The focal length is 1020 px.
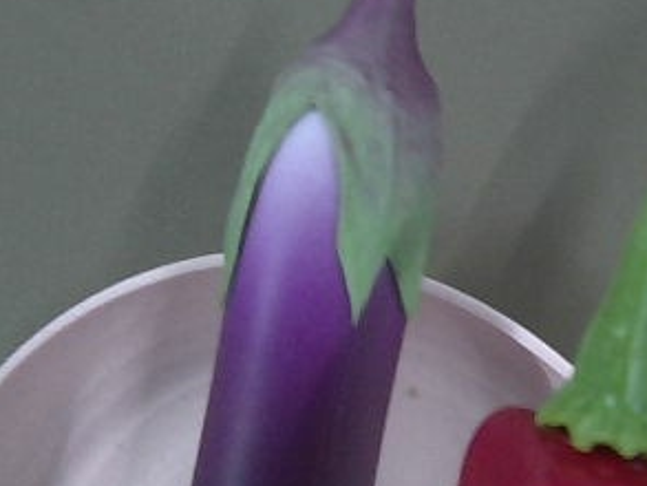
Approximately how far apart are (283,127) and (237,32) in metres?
0.09

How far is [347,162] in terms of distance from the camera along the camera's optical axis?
7.19 inches

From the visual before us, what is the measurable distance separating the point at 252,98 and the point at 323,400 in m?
0.10

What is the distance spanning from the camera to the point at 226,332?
19.7 cm

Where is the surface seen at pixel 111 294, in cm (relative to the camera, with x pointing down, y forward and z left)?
(1.2, 24.5, 4.8)

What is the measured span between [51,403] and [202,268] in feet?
0.19

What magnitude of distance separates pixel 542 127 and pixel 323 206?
0.08 meters

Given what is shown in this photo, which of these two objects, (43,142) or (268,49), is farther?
(43,142)

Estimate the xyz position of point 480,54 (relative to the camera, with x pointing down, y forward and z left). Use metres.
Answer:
(-0.046, 0.245, -0.038)

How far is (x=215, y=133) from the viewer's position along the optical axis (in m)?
0.27

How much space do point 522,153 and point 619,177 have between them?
0.94 inches

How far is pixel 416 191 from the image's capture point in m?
0.19

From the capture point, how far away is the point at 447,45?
0.25 m

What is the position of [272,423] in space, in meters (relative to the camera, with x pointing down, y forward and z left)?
(0.033, 0.190, 0.009)

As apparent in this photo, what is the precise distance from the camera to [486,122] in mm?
245

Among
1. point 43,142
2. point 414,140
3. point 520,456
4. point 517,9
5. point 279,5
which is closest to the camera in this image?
point 520,456

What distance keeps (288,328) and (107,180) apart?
108mm

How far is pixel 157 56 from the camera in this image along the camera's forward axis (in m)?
0.27

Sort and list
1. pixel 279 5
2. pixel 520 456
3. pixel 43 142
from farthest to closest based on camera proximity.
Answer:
pixel 43 142, pixel 279 5, pixel 520 456

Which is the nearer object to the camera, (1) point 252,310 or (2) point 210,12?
(1) point 252,310

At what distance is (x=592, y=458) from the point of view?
0.12 metres

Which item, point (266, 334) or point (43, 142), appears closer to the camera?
point (266, 334)

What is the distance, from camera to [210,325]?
25.5 centimetres
